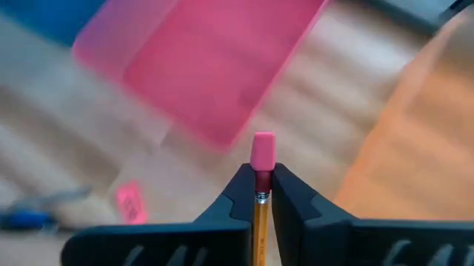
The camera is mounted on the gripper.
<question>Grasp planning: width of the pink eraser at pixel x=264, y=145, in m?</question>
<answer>approx. 0.010 m</answer>
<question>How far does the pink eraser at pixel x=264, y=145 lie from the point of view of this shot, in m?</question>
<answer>approx. 0.102 m</answer>
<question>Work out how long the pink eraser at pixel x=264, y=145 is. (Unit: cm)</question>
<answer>approx. 1.6 cm</answer>
